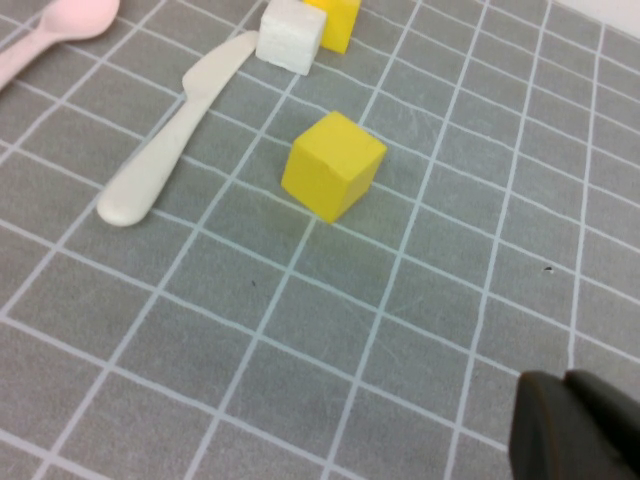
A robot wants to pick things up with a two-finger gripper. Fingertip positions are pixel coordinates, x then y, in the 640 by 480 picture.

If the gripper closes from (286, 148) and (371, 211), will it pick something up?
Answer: Yes

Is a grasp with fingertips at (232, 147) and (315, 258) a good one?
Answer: No

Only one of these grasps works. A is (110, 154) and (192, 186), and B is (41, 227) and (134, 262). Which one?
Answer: A

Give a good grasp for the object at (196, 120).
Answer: [[120, 154], [187, 190]]

